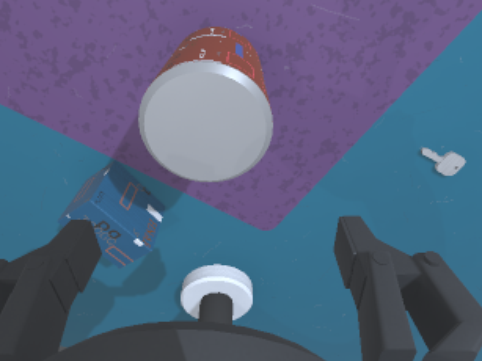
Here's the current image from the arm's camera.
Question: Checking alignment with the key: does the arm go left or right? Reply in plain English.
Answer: right

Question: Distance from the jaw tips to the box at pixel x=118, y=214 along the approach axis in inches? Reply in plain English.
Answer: Roughly 4.9 inches.

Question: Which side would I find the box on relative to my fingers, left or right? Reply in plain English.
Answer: The answer is left.

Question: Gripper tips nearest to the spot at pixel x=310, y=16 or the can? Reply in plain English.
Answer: The nearer one: the can.

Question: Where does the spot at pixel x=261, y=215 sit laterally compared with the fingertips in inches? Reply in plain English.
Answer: 1.1 inches to the right or so.

